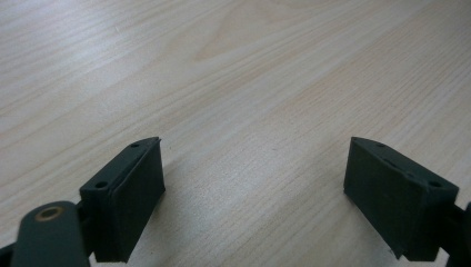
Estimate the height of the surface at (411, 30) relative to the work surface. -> Around 0.0 cm
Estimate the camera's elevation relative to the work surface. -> Around 10.4 cm
